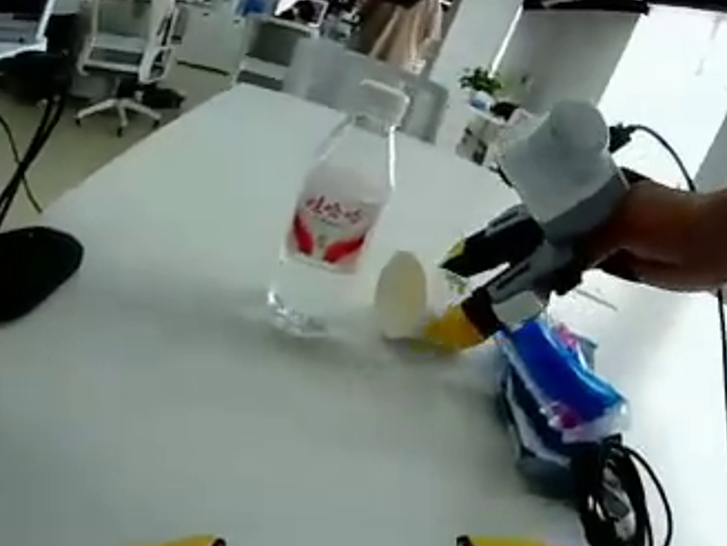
The real width of the bottle at 344,194 is roughly 2 in.
The bottle at 344,194 lies at roughly 10 in from the camera.
